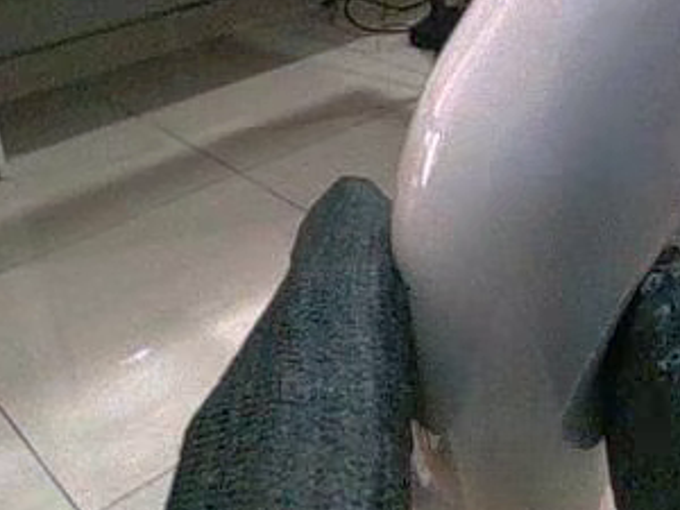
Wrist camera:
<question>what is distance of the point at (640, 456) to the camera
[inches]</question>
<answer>~3 inches</answer>
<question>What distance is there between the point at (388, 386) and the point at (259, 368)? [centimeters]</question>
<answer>~1 centimeter</answer>
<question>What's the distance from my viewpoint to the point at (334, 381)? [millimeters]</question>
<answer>~64 millimeters</answer>
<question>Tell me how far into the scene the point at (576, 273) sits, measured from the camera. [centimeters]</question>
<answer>~7 centimeters</answer>
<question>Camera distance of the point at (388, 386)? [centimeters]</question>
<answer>~7 centimeters</answer>
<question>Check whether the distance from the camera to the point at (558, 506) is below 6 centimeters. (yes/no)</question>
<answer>No</answer>
